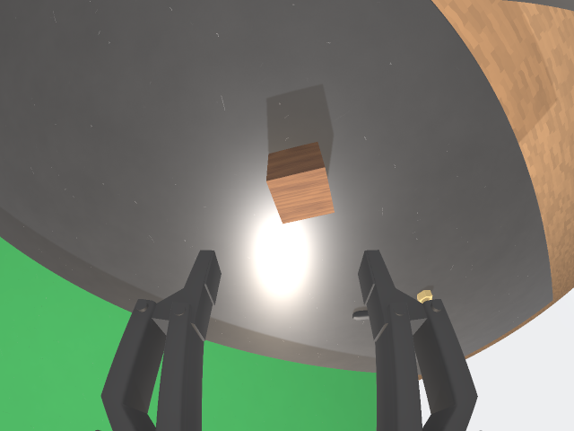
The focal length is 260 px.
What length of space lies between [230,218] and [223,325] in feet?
0.700

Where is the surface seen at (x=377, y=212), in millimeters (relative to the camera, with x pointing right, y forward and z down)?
(78, 217, -3)

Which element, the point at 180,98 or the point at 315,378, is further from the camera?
the point at 315,378

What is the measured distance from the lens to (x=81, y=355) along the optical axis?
1.129ft

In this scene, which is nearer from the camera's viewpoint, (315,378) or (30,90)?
(30,90)

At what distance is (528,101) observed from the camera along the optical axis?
649mm

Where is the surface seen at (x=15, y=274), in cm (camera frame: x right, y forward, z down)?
(-56.6, 32.5, 12.3)

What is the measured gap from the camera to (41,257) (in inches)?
10.28

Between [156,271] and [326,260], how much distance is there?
0.621ft

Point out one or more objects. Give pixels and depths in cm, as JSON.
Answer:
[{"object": "nut", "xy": [424, 295], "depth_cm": 30.3}, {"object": "block", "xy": [299, 183], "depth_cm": 15.5}]

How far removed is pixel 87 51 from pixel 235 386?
64.6 centimetres

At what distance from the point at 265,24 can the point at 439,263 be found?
11.60 inches

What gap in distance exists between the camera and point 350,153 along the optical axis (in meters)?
0.181

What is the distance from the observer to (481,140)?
169mm

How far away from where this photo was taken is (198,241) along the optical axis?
236 millimetres

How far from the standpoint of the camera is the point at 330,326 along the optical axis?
360mm

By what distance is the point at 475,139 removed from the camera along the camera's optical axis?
169 millimetres

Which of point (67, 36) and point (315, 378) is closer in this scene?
point (67, 36)
